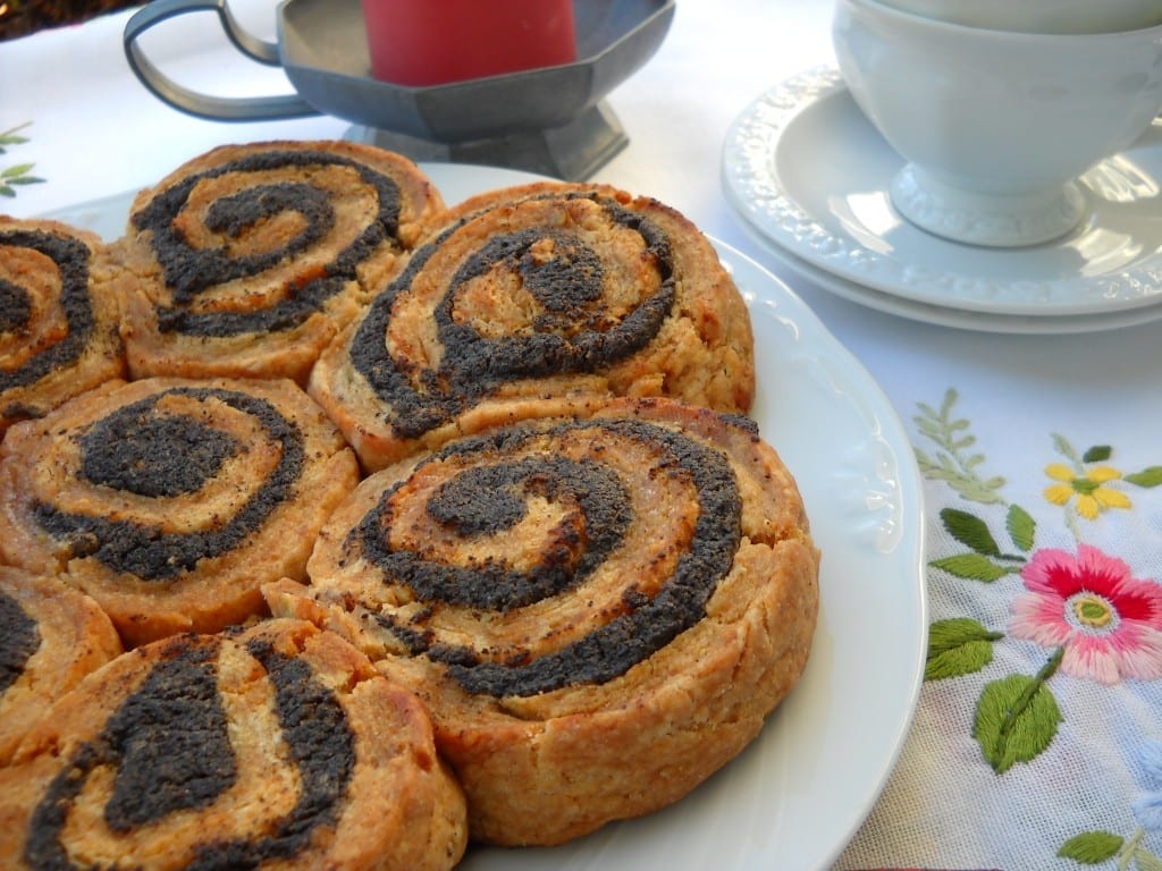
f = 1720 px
distance between the swirl of poppy seed filling @ (601, 539) and the spot at pixel (925, 236) = 12 cm
distance between the baked pastry dough @ (580, 602) and the spot at pixel (848, 307) = 11 cm
distance between the spot at pixel (469, 640) and the spot at pixel (437, 245) = 10 cm
the swirl of poppy seed filling @ (601, 539) distance from viewpoint = 26 cm
nearest to cam (the baked pastry dough @ (580, 602)|the spot at pixel (925, 236)) = the baked pastry dough @ (580, 602)
the spot at pixel (437, 245) depth = 33 cm
